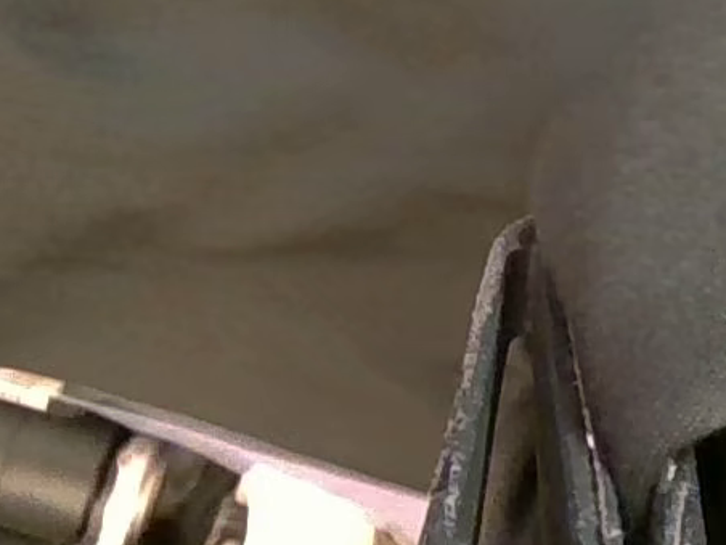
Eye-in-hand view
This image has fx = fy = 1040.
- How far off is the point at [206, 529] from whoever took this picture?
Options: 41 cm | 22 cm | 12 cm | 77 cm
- 77 cm
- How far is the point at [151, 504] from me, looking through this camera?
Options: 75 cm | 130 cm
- 75 cm
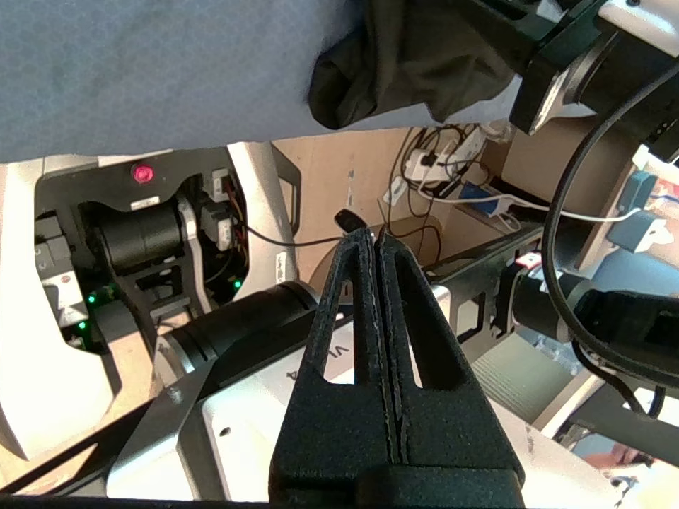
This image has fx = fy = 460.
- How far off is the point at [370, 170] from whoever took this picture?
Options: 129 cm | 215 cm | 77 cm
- 129 cm
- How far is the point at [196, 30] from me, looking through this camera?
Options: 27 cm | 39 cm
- 27 cm
